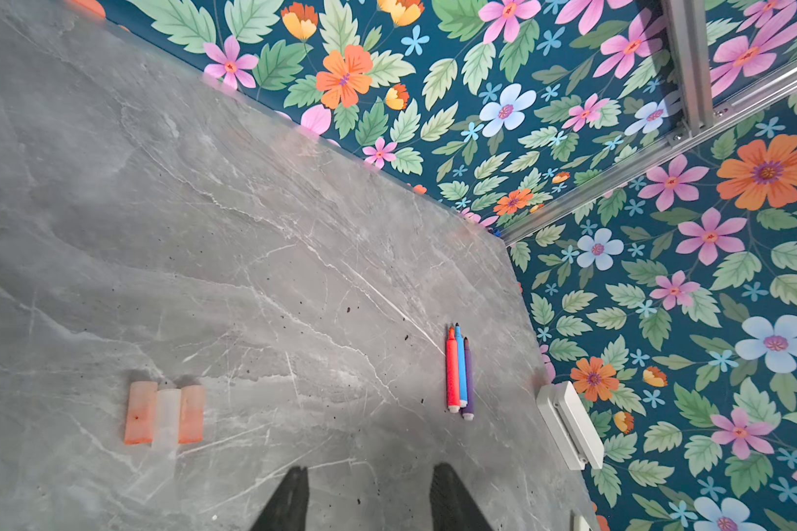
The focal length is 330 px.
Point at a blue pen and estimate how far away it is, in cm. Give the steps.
Position in the image: (462, 359)
Edge pixels: (459, 325), (464, 406)
Size in the image = sqrt((464 - 459)^2 + (406 - 325)^2) = 81 px
Physical size: about 11.7 cm
Depth = focal length * physical size / size in the image = 330 * 11.7 / 81 = 47.7 cm
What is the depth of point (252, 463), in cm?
25.8
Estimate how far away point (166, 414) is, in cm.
22.1
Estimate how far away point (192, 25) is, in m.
0.348
